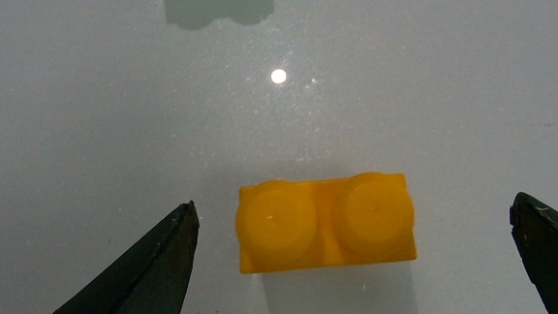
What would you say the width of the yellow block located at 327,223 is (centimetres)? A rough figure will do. Around 3 centimetres
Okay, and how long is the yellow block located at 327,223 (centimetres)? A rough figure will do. Around 6 centimetres
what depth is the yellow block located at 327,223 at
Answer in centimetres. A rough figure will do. Around 14 centimetres
